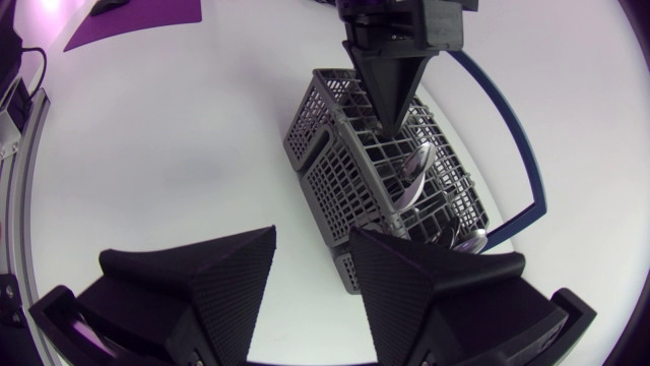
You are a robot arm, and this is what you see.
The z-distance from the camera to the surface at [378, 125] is 19.3 cm.
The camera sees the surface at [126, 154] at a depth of 20.4 cm.
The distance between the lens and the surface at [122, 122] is 21.7 cm.
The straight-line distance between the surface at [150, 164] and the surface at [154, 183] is 2.6 cm.
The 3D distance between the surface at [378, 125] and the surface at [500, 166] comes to 50.6 cm.
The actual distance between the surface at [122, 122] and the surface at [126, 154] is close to 5.3 cm.
